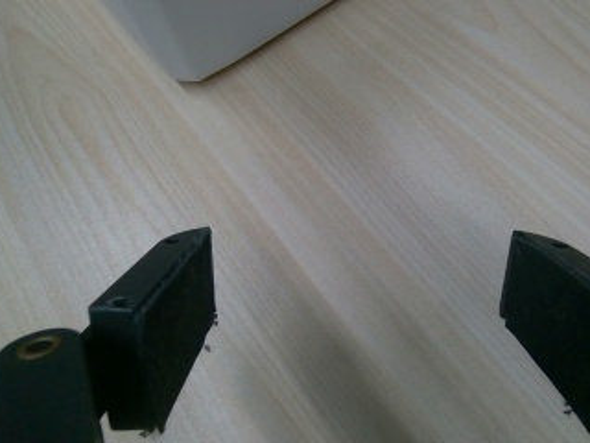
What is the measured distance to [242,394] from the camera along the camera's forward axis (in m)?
0.133

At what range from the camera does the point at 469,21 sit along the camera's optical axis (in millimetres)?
175

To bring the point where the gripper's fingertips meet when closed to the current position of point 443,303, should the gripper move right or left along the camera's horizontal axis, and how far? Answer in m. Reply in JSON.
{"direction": "right", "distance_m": 0.036}

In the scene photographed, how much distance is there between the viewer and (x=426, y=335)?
0.134 meters

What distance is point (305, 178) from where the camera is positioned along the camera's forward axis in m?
0.157

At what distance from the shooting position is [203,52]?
0.514 feet

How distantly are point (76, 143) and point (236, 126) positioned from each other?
6.8 centimetres

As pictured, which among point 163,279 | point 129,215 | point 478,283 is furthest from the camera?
point 129,215

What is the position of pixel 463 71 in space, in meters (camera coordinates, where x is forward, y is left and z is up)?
(0.167, -0.072, 0.064)

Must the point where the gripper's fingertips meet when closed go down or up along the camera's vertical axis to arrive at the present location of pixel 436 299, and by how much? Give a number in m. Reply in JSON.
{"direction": "down", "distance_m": 0.021}

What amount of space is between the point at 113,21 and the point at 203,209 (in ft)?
0.359

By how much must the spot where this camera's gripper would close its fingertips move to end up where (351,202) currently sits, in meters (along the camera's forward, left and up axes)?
(0.040, -0.006, 0.014)

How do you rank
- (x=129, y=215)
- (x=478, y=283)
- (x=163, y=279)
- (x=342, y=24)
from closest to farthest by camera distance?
(x=163, y=279)
(x=478, y=283)
(x=129, y=215)
(x=342, y=24)

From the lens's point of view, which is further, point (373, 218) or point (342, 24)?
point (342, 24)

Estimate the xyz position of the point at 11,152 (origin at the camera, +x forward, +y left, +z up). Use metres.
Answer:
(0.173, 0.118, 0.029)

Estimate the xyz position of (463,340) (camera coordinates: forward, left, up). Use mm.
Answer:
(132, -57, -40)

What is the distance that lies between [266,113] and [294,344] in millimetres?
93

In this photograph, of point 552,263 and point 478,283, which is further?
point 478,283

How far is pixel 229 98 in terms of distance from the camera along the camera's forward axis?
0.566ft

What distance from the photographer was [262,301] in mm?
143

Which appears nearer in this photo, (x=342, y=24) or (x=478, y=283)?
(x=478, y=283)

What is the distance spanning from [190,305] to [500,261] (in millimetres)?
110

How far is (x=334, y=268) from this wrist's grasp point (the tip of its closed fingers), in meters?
0.034

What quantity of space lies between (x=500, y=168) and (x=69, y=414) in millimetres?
154

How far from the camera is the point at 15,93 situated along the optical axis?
18.3 cm

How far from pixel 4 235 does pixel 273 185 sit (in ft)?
0.347

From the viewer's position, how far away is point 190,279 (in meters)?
0.085
